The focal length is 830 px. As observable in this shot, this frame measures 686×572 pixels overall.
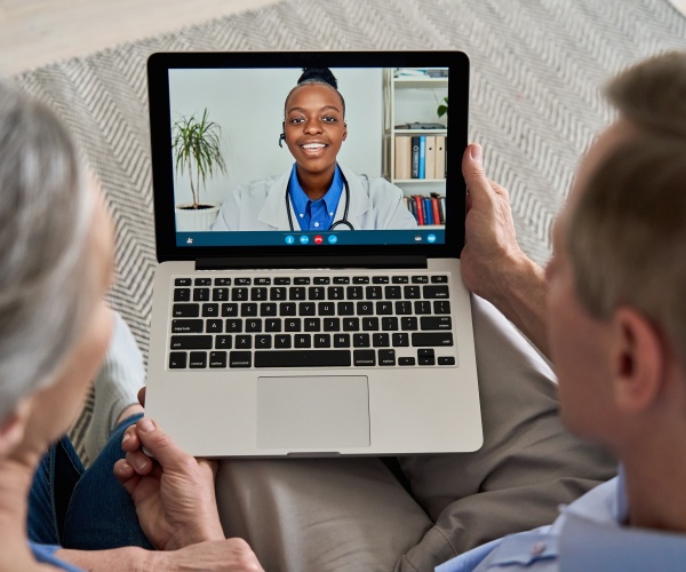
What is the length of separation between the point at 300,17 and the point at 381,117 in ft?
3.85

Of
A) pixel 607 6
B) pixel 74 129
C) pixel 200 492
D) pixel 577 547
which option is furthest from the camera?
pixel 607 6

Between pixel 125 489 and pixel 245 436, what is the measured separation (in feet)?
0.54

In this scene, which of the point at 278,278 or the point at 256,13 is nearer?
the point at 278,278

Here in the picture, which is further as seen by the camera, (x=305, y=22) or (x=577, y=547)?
(x=305, y=22)

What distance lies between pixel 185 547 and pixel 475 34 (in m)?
1.63

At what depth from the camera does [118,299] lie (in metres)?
1.65

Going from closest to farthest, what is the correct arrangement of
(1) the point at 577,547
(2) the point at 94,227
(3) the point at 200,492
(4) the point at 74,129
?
(2) the point at 94,227, (1) the point at 577,547, (3) the point at 200,492, (4) the point at 74,129

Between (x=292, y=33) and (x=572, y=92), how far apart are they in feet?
2.35

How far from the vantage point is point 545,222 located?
1.82 m

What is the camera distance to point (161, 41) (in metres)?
2.09

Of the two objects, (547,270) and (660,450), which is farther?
(547,270)

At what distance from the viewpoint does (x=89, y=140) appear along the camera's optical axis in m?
1.90

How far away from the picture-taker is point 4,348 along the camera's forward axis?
0.47 meters

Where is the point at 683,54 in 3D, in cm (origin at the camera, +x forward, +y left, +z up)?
(58, -24, 16)

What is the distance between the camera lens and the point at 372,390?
1021 mm

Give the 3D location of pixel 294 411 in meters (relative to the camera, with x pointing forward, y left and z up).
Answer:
(1.01, 0.06, -0.15)

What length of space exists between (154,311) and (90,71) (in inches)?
45.4

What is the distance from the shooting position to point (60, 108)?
195 centimetres

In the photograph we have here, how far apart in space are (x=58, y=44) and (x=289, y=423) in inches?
57.7

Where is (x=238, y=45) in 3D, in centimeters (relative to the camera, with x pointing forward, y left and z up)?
(208, 26, 60)

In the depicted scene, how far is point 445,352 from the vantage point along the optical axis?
1049 millimetres

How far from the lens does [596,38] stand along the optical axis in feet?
7.12
